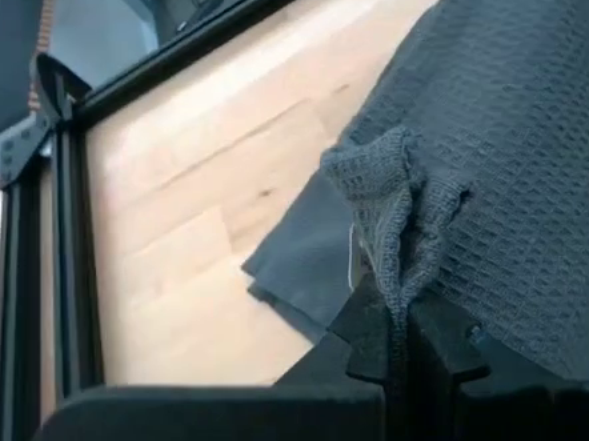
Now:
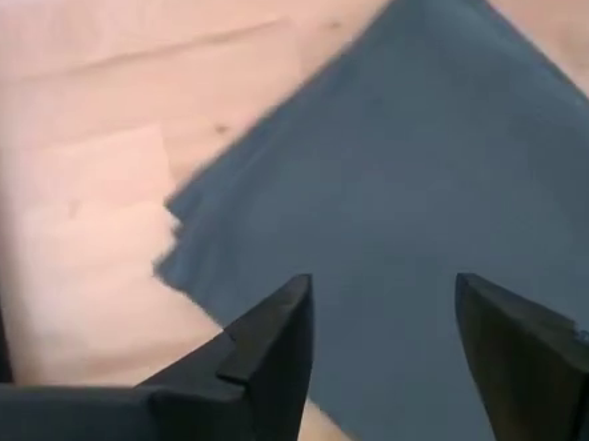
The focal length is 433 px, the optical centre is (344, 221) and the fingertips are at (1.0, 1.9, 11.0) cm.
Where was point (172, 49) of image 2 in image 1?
[225, 150]
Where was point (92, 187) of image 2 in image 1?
[172, 268]
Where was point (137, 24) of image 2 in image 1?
[201, 143]
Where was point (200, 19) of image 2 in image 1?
[243, 122]
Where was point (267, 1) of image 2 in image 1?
[289, 92]
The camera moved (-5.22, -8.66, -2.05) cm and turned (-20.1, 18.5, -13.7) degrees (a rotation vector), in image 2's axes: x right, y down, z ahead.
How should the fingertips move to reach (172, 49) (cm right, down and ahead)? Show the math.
In image 1: (225, 150)
Lens distortion: small
Corrected for the turn = (225, 150) rotated by (20.1, -18.5, 13.7) degrees = (69, -110)
Parallax in y = -110 - 49 = -159 px
Pixels from centre = -110 - 221 = -331 px
Depth = (focal length × move down - pixels from centre × move ahead) / parallax = (433 × (-8.66) - (-331) × (-2.05)) / (-159) = (-3749.78 - 678.55) / (-159) = -4428.33 / (-159) = 27.9 cm
Right of the camera ≈ -11.2 cm
Down from the camera ≈ -11.2 cm
Offset = (right, down, depth) - fingertips = (-11.2, -11.2, 27.9) - (1.0, 1.9, 11.0) = (-12.2, -13.1, 16.9) cm
Between the fingers? no
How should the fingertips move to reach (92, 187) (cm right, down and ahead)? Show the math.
In image 1: (172, 268)
Lens distortion: small
Corrected for the turn = (172, 268) rotated by (20.1, -18.5, 13.7) degrees = (-23, 32)
Parallax in y = 32 - 187 = -155 px
Pixels from centre = 32 - 221 = -189 px
Depth = (focal length × move down - pixels from centre × move ahead) / parallax = (433 × (-8.66) - (-189) × (-2.05)) / (-155) = (-3749.78 - 387.45) / (-155) = -4137.23 / (-155) = 26.7 cm
Right of the camera ≈ -15.7 cm
Down from the camera ≈ -2.2 cm
Offset = (right, down, depth) - fingertips = (-15.7, -2.2, 26.7) - (1.0, 1.9, 11.0) = (-16.7, -4.1, 15.7) cm
Between the fingers? no
